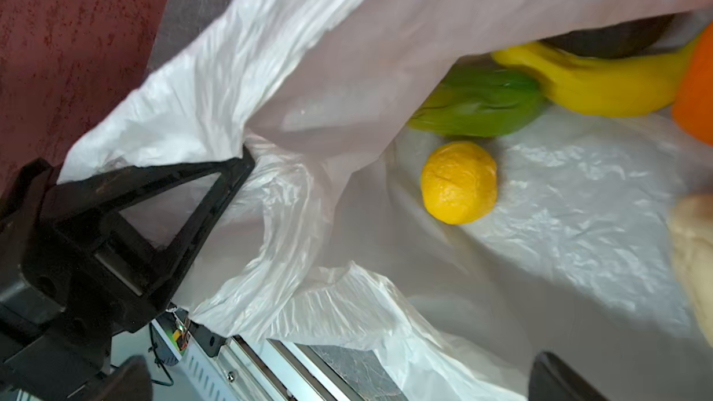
The lemon is roughly 51 mm across.
The 3D distance between the lemon at (457, 183) and the banana at (597, 88) comes to 97 mm.
Looking through the camera, the lemon is about 262 mm away.
